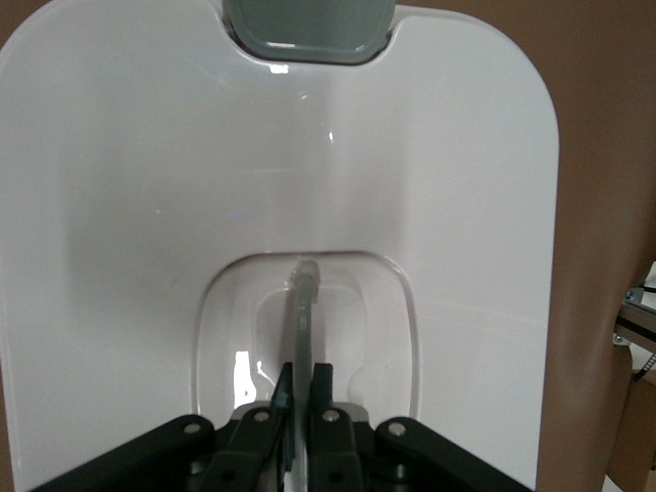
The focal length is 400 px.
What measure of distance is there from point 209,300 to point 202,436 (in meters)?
0.061

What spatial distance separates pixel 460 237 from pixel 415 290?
0.031 m

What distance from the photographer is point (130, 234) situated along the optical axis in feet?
0.510

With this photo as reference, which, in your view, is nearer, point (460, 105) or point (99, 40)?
point (99, 40)

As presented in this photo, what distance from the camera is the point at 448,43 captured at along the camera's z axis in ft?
0.517

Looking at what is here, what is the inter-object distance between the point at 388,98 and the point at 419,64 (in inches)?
0.74

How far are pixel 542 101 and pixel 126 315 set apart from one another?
0.620ft

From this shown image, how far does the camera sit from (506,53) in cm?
15.9

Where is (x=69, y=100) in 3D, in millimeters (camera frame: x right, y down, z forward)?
(-95, -54, 143)

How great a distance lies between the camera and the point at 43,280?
15.0 cm

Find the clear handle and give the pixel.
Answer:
(304,308)

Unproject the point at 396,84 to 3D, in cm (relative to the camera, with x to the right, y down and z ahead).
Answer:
(2.6, -6.6, 15.7)

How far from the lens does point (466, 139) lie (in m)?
0.165

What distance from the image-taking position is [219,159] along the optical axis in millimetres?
155

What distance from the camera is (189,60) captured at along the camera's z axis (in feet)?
0.487

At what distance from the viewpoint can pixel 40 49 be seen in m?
0.138
